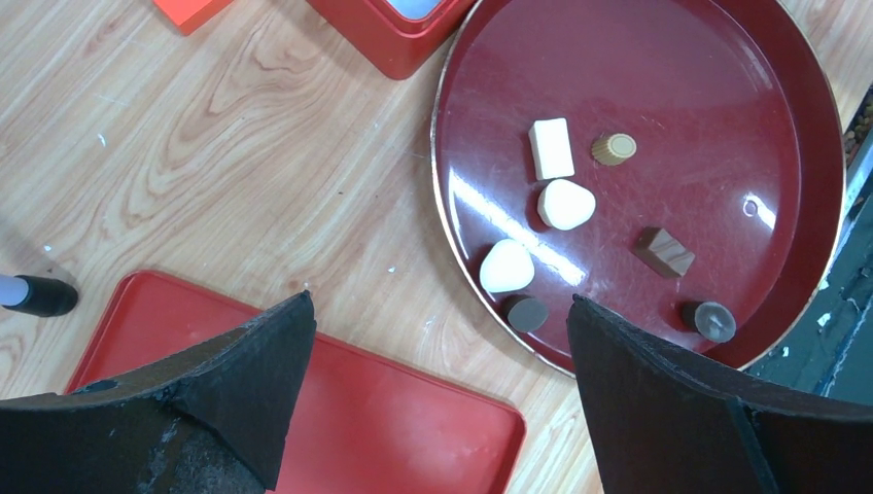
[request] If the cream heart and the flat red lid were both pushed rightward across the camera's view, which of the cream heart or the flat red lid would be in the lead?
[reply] The cream heart
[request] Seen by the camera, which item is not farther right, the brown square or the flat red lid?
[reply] The flat red lid
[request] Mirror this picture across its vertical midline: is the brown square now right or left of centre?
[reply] Left
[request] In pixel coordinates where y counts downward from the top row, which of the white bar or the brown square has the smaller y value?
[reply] The white bar
